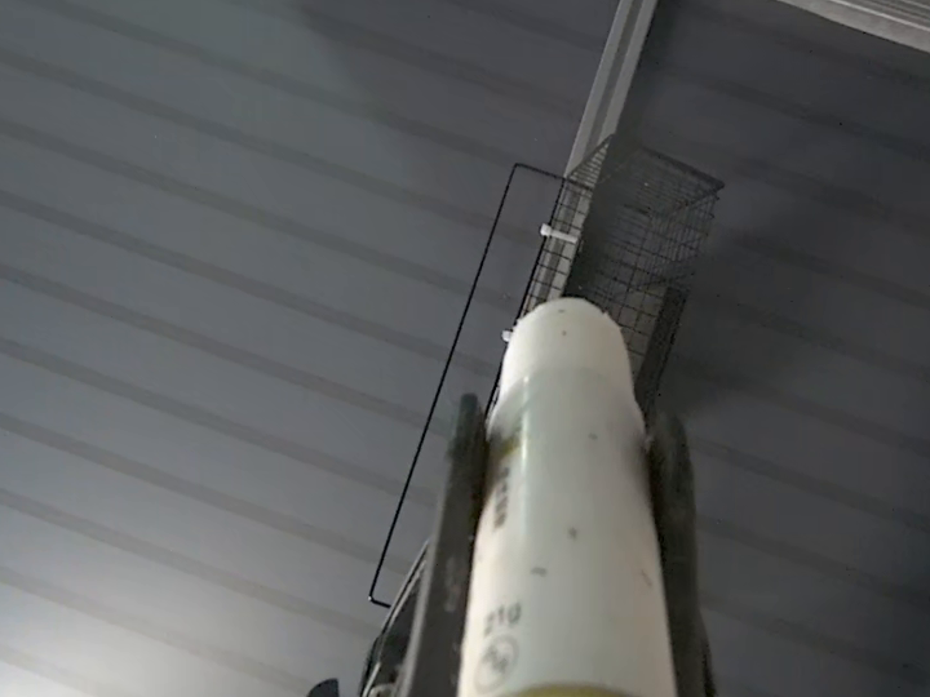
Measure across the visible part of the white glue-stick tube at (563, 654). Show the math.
True size ≈ 2.3 cm
Endpoints: (463, 654), (671, 654)
Apparent size = 671 − 463 = 208 px
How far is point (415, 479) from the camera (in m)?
0.727
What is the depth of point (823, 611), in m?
0.722
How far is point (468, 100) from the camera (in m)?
0.757
